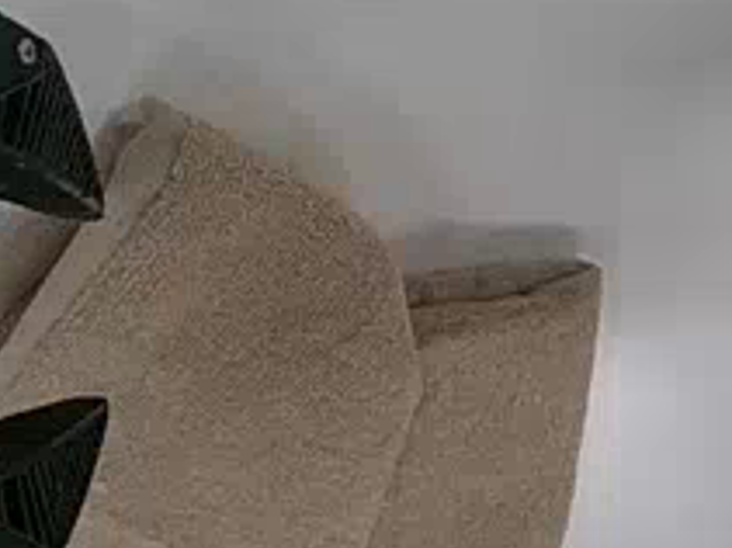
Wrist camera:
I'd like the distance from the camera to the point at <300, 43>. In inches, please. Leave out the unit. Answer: 9.5
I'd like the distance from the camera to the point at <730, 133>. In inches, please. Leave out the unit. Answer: 11.6
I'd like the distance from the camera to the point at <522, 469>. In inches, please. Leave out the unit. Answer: 12.6
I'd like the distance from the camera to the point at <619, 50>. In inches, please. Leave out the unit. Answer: 10.5
